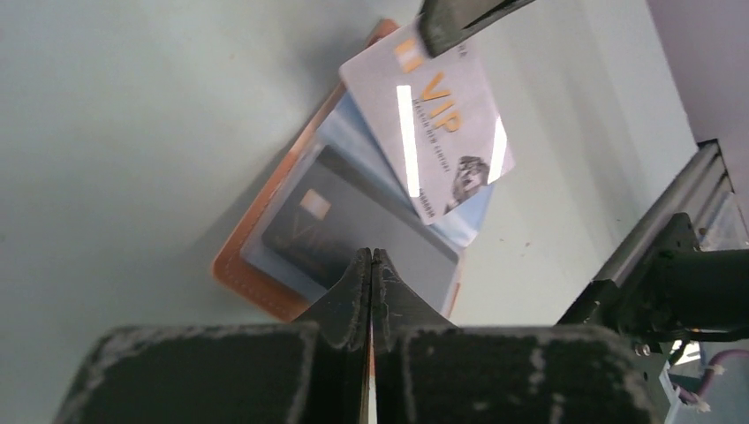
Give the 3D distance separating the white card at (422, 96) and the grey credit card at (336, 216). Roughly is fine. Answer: 61 mm
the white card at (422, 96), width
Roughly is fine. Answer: 54 mm
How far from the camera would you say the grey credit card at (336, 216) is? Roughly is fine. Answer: 155 mm
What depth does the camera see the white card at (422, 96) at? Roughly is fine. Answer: 157 mm
